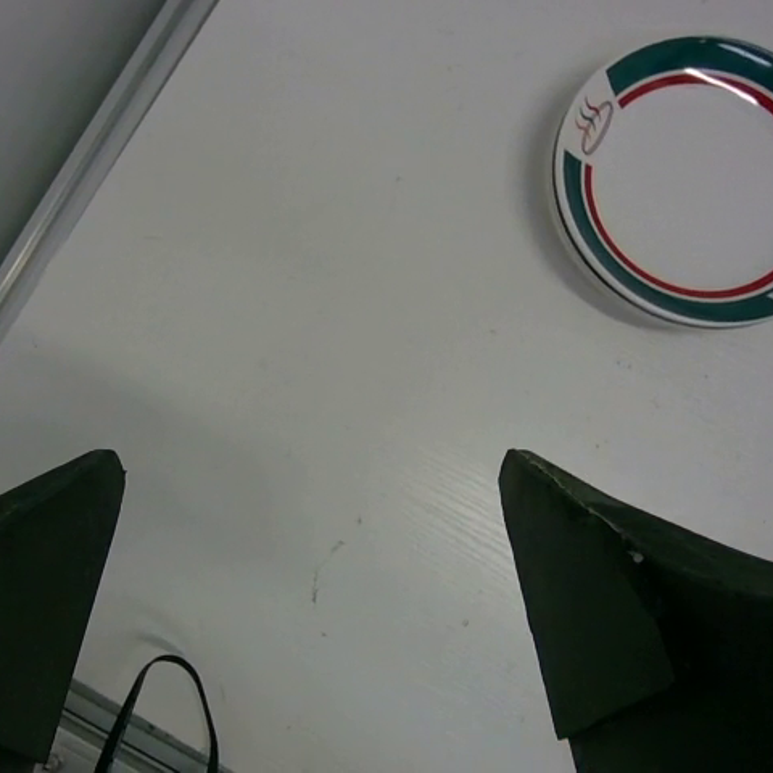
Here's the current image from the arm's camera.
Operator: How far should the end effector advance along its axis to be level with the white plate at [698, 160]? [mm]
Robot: 312 mm
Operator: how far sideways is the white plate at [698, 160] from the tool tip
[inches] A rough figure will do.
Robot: Right: 10 in
